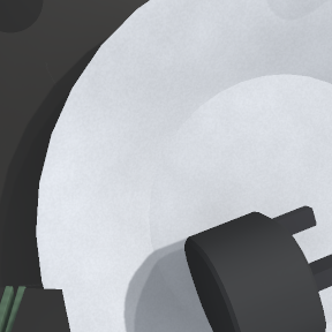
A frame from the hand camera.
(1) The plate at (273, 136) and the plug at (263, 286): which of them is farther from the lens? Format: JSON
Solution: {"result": "plate"}
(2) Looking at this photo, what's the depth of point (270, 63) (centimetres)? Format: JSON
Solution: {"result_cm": 17.7}
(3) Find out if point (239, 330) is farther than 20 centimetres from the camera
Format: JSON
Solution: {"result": false}
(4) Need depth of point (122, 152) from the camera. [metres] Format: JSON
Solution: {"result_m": 0.164}
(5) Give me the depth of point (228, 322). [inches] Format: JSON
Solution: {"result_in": 5.7}
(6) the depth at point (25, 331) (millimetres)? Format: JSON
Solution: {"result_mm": 87}
